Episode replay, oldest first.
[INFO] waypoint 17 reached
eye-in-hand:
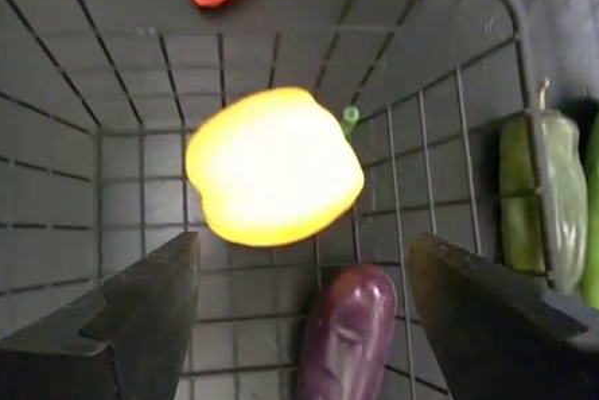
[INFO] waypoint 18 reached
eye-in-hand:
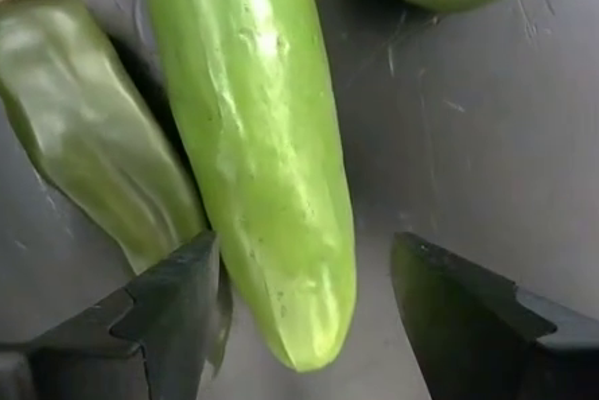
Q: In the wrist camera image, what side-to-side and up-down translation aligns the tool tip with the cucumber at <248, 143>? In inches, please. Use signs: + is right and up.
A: -0.7, 0.9
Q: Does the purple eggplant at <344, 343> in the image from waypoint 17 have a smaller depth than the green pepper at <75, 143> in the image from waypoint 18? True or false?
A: False.
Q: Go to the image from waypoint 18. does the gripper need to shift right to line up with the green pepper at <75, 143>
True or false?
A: False.
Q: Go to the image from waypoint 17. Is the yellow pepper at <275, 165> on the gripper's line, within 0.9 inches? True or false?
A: True.
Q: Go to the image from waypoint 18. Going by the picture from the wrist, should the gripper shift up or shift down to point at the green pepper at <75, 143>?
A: up
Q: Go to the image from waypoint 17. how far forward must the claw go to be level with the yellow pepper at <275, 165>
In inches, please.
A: 3.5
